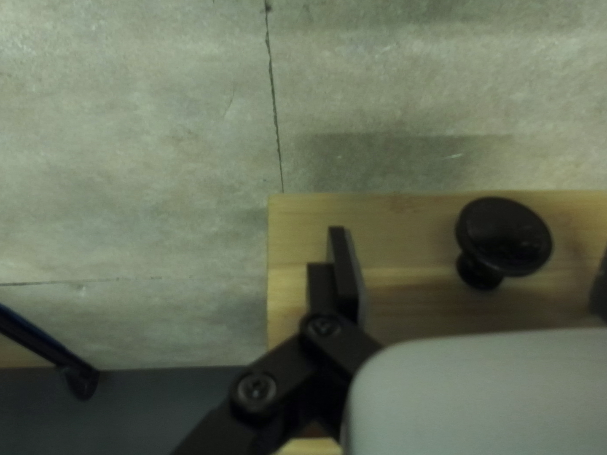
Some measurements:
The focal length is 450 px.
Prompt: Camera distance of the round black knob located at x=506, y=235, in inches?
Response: Around 6.4 in

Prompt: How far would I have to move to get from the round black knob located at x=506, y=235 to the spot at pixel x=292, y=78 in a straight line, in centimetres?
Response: Around 13.5 cm

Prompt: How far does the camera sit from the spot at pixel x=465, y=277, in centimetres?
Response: Around 17.3 cm

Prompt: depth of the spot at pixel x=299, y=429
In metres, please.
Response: Around 0.103 m

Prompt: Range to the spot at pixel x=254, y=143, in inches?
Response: Around 10.9 in

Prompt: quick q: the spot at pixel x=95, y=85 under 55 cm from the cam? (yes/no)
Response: Yes

